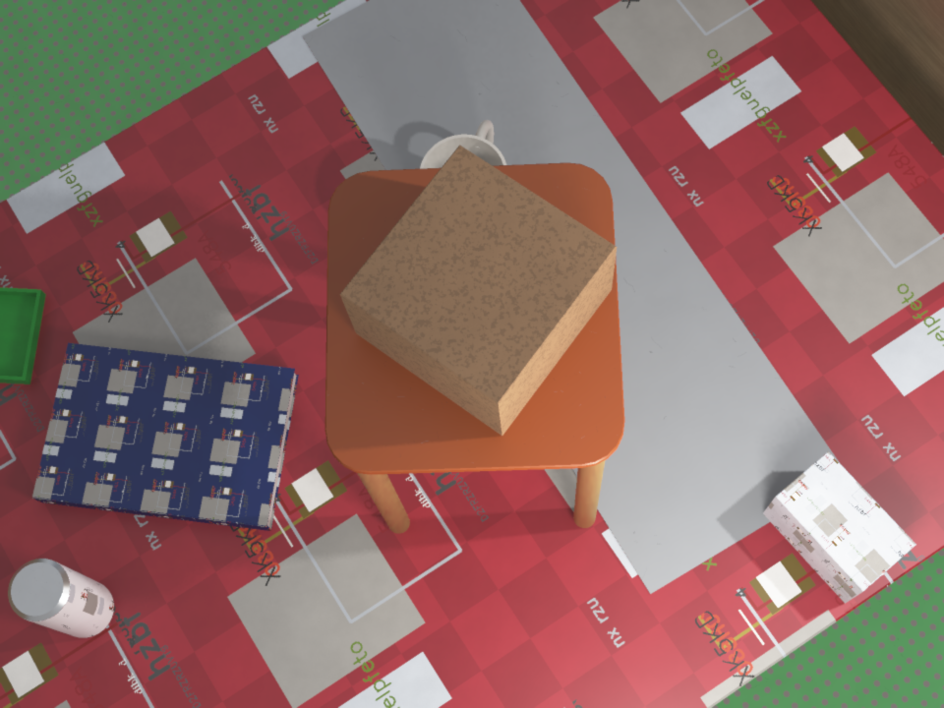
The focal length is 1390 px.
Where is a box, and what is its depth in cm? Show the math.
Location: (838, 527)
Edges: (795, 480), (881, 574)
Apparent span = sqrt((881 - 795)**2 + (574 - 480)**2) = 127 px
Physical span ~ 10.7 cm
Distance = focal length * physical span / apparent span = 1390 * 10.7 / 127 = 117.1 cm
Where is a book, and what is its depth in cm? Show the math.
Location: (167, 437)
Edges: (51, 421), (284, 450)
Apparent span = sqrt((284 - 51)**2 + (450 - 421)**2) = 235 px
Physical span ~ 22.9 cm
Distance = focal length * physical span / apparent span = 1390 * 22.9 / 235 = 135.5 cm
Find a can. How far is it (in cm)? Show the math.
Location: (60, 598)
Edges: (50, 627), (72, 569)
Apparent span = sqrt((72 - 50)**2 + (627 - 569)**2) = 62 px
Physical span ~ 5.2 cm
Distance = focal length * physical span / apparent span = 1390 * 5.2 / 62 = 116.6 cm
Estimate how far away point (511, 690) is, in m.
1.256
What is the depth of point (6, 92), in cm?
250.1
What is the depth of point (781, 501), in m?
1.215
